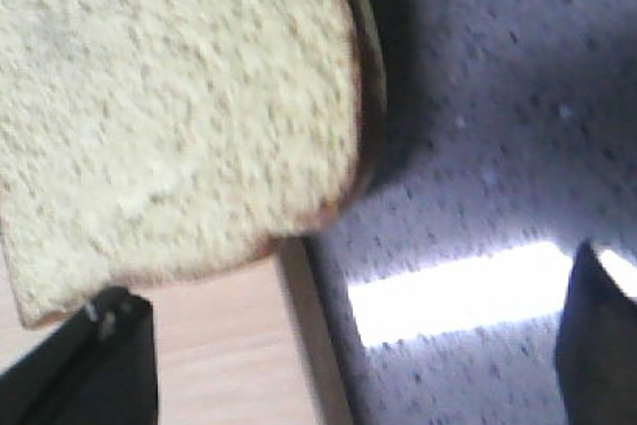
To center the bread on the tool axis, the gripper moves 51 millimetres to the left and 12 millimetres up.
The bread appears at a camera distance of 218 millimetres.
